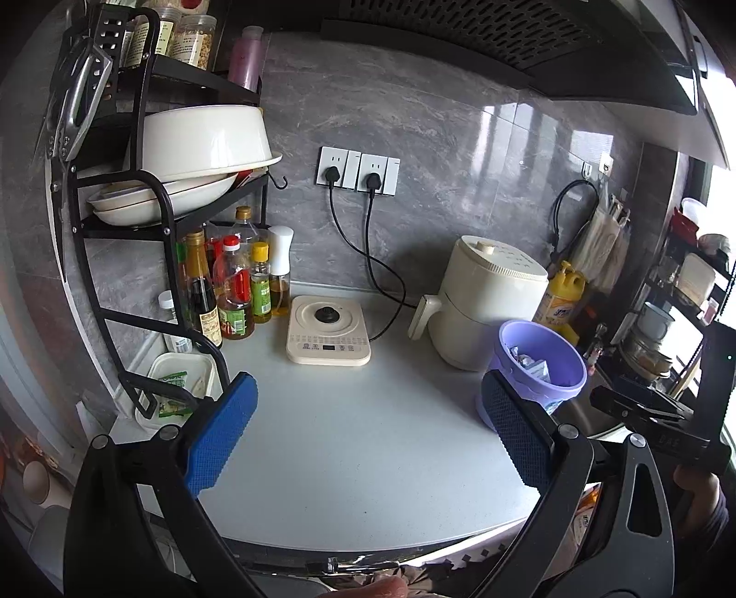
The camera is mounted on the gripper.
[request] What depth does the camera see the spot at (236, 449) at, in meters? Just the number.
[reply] 0.353
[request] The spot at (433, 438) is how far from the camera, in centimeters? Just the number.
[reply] 43.7
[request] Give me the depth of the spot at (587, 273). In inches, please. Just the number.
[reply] 26.7
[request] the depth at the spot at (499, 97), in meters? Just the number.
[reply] 0.500
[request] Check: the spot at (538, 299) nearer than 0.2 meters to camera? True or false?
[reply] false
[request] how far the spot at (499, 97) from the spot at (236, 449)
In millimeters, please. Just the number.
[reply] 888
